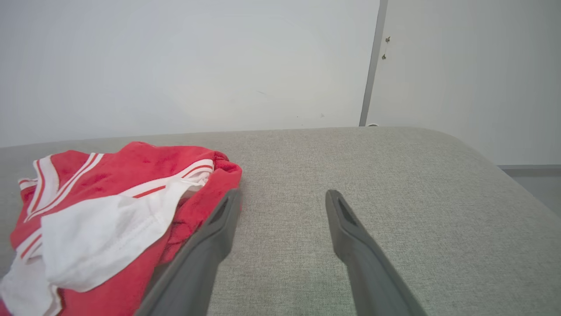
Which one is more in the foreground, the surface at (500, 175) or the surface at (351, 47)?
[1] the surface at (500, 175)
[2] the surface at (351, 47)

1

farther from camera: the surface at (309, 271) or the surface at (161, 16)?
[1] the surface at (161, 16)
[2] the surface at (309, 271)

1

Guess how far the surface at (218, 60) is from the lens.
[1] 756 millimeters
[2] 481 millimeters

2

distance the surface at (163, 18) and the surface at (161, 16)

6 millimeters.

Estimate the camera's range to the surface at (351, 42).
[1] 117 millimeters
[2] 917 millimeters
[3] 232 millimeters
[4] 462 millimeters

4

